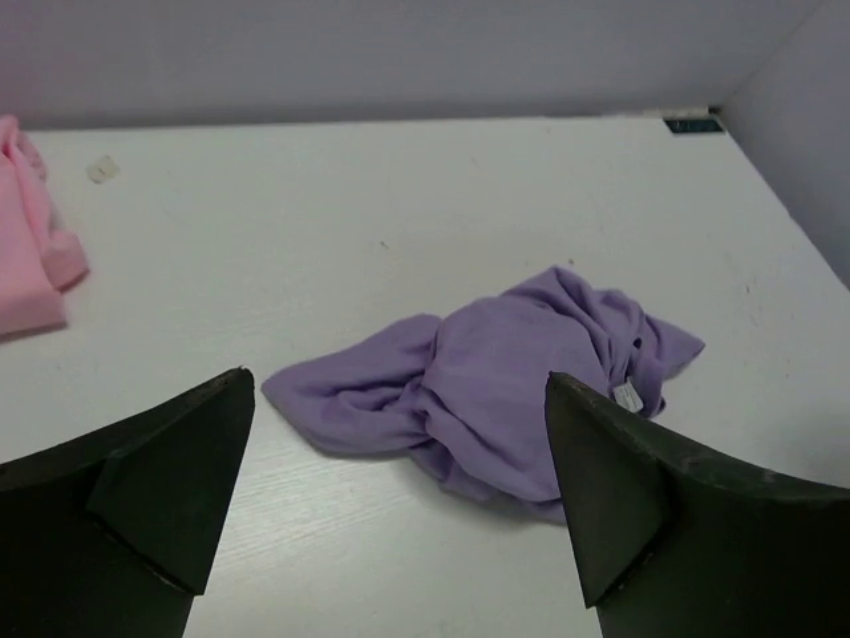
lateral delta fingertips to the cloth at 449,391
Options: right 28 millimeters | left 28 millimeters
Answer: right 28 millimeters
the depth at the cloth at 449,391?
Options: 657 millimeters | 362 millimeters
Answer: 362 millimeters
